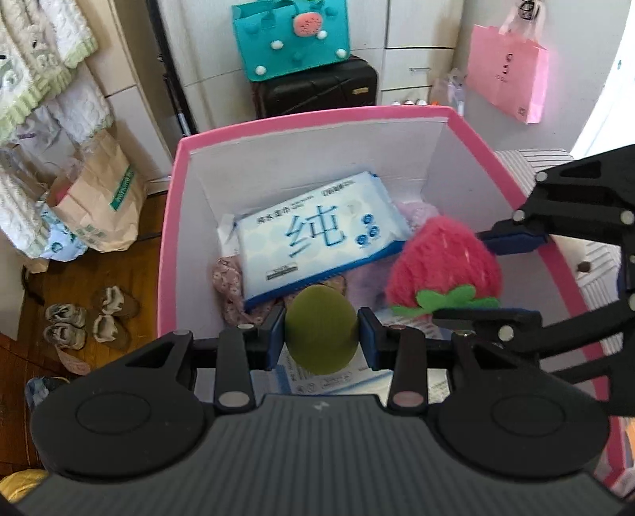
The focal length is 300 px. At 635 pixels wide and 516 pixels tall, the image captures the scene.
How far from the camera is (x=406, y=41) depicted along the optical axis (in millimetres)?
873

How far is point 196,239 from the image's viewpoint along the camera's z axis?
181 millimetres

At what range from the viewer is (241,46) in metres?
0.59

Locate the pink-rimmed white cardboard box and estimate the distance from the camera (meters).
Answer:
[171,246], 0.137 meters

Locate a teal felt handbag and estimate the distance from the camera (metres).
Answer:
[291, 38], 0.613 metres

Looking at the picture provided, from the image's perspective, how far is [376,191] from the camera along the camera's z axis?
0.733ft

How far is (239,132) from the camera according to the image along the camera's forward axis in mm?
187

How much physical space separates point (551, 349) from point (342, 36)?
829 mm

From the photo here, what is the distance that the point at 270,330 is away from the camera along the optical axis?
0.385 ft

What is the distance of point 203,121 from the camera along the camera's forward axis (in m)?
0.90

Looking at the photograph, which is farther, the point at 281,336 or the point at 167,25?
the point at 167,25

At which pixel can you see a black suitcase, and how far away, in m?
(317, 89), 0.720 m

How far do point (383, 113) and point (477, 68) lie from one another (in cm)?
93.6

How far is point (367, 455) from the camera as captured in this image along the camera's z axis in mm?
41

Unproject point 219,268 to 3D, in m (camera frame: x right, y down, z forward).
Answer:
(-0.072, 0.017, 0.204)

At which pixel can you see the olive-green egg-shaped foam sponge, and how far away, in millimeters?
(320, 335), 132 millimeters

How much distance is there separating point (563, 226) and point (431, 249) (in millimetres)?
73

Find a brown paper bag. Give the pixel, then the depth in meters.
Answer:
(99, 198), 0.712 meters

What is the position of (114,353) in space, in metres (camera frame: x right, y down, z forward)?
(-0.731, 0.386, 0.819)

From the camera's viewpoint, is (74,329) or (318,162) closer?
(318,162)

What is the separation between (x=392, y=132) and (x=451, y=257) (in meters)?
0.12

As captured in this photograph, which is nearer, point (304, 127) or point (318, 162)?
point (304, 127)
